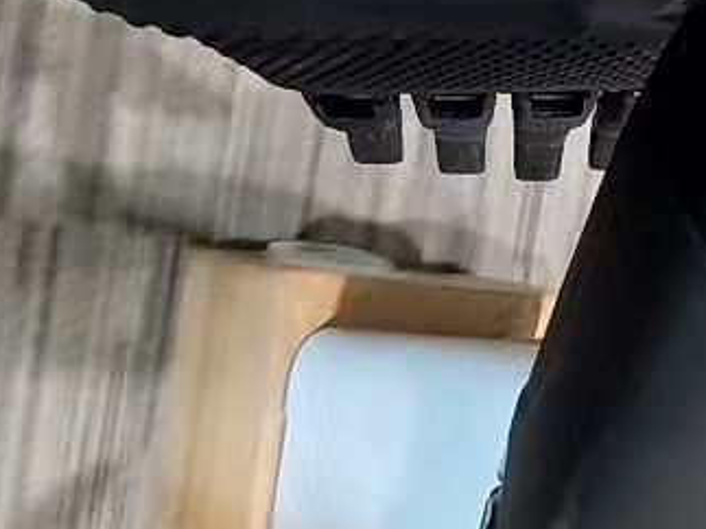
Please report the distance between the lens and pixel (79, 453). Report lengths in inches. Approx. 26.5 in.
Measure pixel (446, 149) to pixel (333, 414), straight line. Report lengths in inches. Approx. 14.1 in.
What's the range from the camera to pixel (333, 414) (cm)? Approx. 51.1 cm.
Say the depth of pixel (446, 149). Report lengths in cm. Approx. 18.5 cm.
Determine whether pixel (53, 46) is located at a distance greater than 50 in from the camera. No.
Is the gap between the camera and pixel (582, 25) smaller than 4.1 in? Yes.
